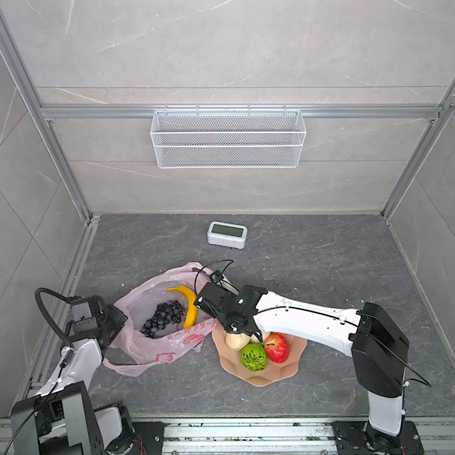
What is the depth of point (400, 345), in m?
0.510
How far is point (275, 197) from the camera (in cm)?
121.3
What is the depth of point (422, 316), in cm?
96.4
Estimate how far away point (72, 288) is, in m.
1.045
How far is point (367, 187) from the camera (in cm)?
118.7
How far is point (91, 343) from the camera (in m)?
0.607
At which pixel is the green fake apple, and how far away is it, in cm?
(254, 357), 80.7 cm
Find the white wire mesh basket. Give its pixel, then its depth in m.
(199, 142), 1.026 m
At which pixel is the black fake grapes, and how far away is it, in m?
(168, 313), 0.906 m
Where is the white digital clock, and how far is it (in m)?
(219, 234), 1.108 m
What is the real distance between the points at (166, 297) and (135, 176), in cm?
45.6
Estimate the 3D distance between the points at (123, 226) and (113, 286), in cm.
26.9
